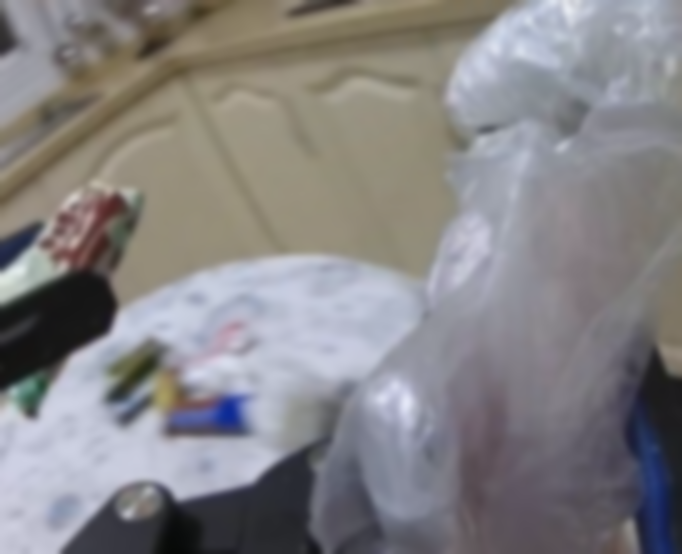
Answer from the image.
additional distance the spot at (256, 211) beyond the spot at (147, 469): 48.2 inches.
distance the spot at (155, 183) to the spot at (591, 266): 59.9 inches.
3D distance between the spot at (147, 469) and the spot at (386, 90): 29.2 inches.
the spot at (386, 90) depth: 40.3 inches.
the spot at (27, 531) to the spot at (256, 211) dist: 50.4 inches.
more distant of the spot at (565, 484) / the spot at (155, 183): The spot at (155, 183).
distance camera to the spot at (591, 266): 3.8 inches.
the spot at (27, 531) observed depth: 19.1 inches.
